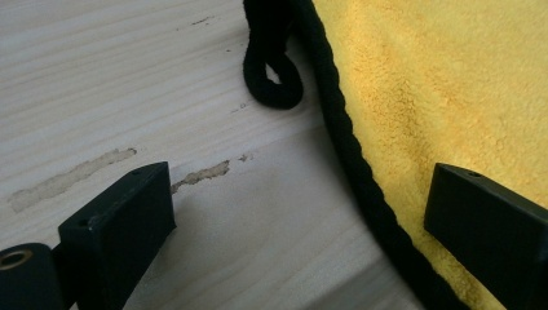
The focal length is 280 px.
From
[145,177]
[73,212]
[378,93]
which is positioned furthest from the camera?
[378,93]

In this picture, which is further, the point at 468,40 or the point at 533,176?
the point at 468,40

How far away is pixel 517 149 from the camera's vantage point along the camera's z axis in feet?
0.38

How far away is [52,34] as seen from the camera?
0.462 ft

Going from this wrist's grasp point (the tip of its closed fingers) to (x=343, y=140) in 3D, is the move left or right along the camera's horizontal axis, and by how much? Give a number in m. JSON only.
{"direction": "right", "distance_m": 0.018}

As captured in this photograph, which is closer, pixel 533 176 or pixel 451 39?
pixel 533 176

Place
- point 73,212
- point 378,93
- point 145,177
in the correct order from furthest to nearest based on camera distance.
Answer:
point 378,93 > point 73,212 > point 145,177

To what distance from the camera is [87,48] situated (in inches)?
5.37

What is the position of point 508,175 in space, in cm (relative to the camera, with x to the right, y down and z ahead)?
(9.2, 0.8, 11.0)

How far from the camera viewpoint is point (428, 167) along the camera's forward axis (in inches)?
4.36

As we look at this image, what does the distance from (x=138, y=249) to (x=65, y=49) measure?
4.76 inches

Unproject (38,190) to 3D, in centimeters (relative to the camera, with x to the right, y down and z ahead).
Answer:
(-8.8, 1.3, 10.3)

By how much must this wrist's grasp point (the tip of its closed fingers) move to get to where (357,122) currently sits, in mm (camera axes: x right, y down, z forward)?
(26, -22, 6)

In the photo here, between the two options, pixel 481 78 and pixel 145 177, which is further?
pixel 481 78

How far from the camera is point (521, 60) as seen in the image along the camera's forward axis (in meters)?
0.14

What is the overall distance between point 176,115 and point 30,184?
5.9cm

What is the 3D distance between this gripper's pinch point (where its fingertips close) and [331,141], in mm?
19

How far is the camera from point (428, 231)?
8.9 centimetres

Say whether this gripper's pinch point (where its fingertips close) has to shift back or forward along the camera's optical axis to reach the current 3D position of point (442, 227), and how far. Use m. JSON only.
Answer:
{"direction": "back", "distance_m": 0.033}

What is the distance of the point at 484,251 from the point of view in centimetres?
6.8

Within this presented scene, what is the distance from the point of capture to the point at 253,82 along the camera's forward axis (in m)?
0.13

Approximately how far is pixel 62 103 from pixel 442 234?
15.3cm

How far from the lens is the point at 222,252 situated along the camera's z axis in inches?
3.76

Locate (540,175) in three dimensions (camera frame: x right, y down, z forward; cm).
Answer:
(10.6, 0.8, 11.1)

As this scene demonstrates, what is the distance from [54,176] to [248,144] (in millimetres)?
75

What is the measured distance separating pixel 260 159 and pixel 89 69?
0.305 feet

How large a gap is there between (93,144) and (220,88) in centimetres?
5.7
